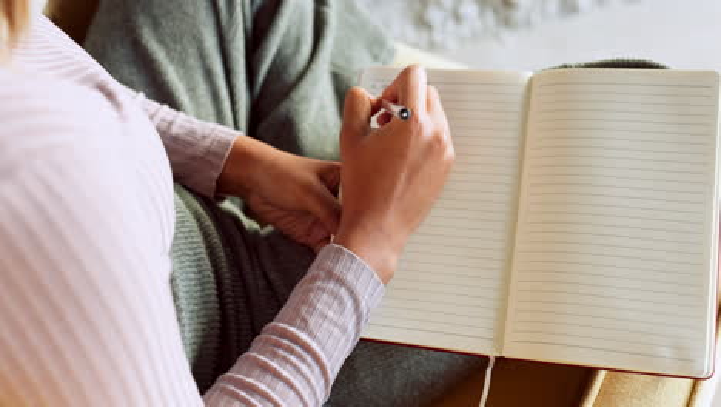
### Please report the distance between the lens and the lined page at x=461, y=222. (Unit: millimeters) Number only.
924

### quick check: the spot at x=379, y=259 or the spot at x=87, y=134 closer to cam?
spot at x=87, y=134

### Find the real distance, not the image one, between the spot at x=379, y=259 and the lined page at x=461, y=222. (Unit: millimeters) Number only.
94

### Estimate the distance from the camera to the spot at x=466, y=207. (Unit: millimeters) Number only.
928

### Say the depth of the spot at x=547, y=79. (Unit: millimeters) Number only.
942

